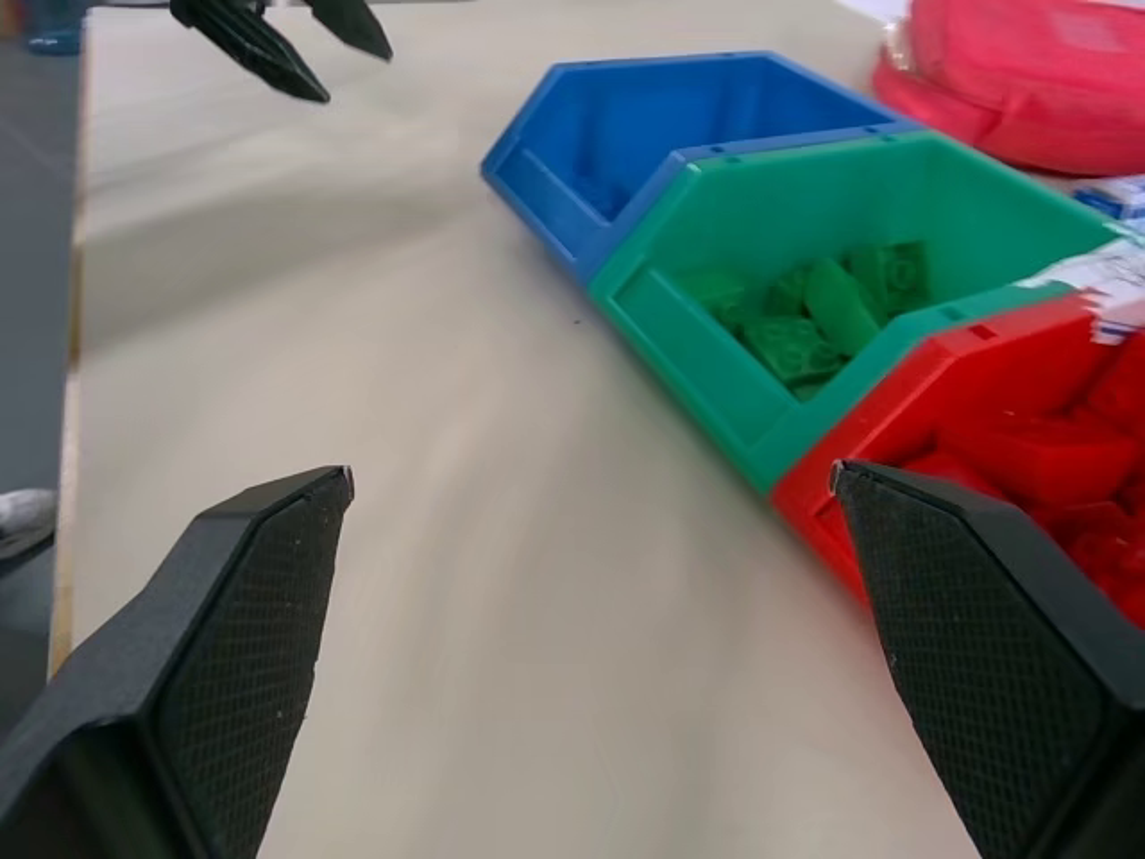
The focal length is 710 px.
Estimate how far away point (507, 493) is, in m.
0.245
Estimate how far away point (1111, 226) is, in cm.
26.5
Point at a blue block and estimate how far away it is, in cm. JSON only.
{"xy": [605, 133], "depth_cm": 36.5}
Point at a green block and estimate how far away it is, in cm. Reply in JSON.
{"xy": [848, 317], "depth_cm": 28.7}
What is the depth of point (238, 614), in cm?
6.7
